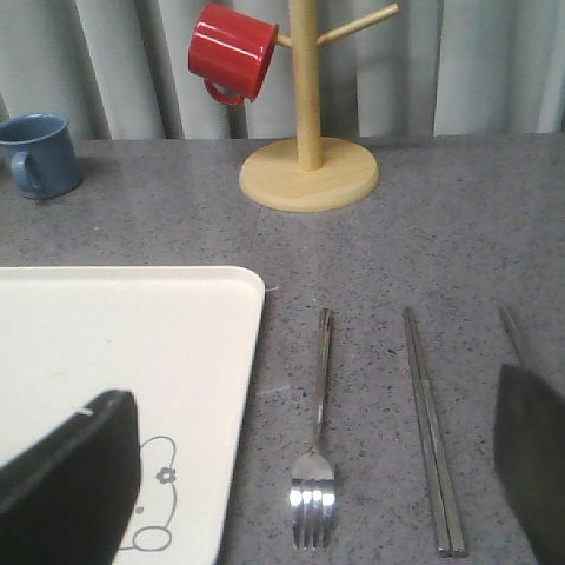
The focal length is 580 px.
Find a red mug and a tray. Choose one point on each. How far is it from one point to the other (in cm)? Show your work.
Red mug: pixel (231, 50), depth ≈ 51.5 cm
Tray: pixel (34, 340), depth ≈ 43.1 cm
Gap across the image ≈ 28.0 cm
Depth gap = 51.5 - 43.1 = 8.4 cm
Total distance = √(gap across the image² + depth gap²) = √(28.0² + 8.4²) = 29.2 cm
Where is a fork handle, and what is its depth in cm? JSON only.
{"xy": [327, 318], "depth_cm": 43.8}
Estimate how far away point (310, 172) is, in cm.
60.0
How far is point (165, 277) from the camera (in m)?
0.48
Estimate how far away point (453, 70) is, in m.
0.65
